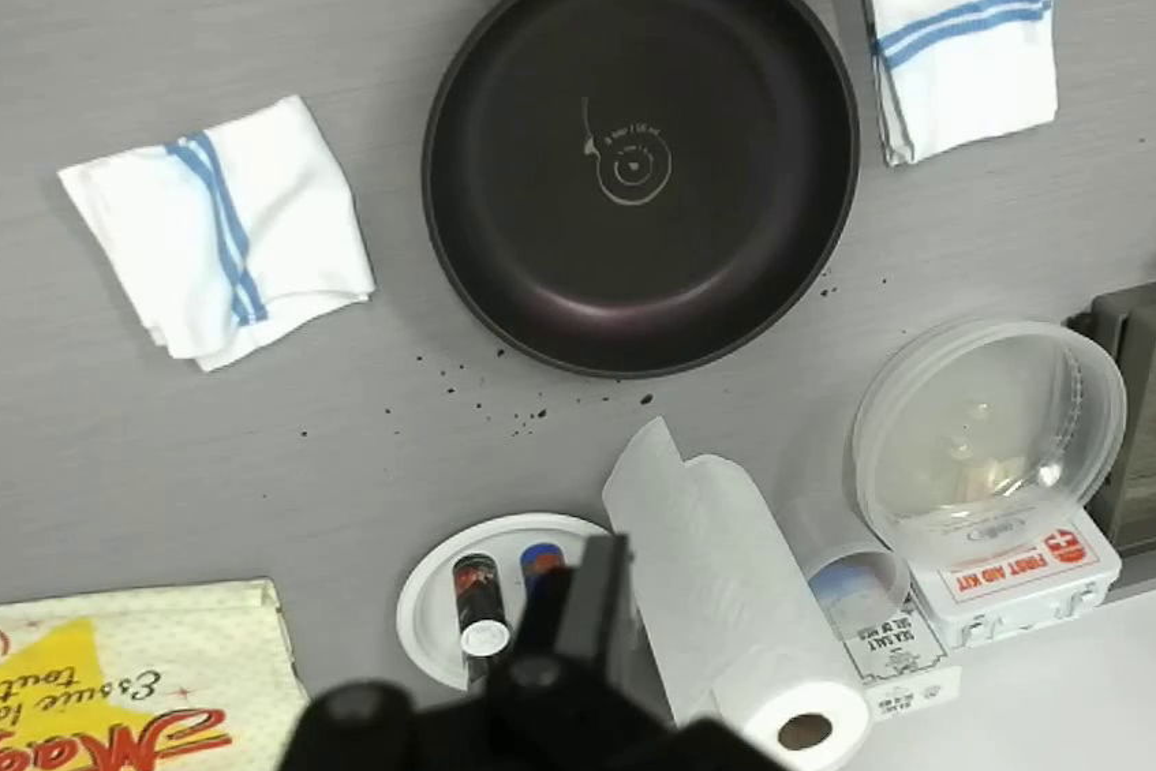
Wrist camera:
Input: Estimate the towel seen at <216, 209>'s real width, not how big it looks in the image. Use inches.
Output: Around 6.4 in across.
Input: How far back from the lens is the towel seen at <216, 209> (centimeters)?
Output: About 65.4 cm.
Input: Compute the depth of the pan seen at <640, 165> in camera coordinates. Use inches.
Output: The pan seen at <640, 165> sits about 28.0 in away.
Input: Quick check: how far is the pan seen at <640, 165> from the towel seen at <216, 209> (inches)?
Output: Roughly 11.1 in.
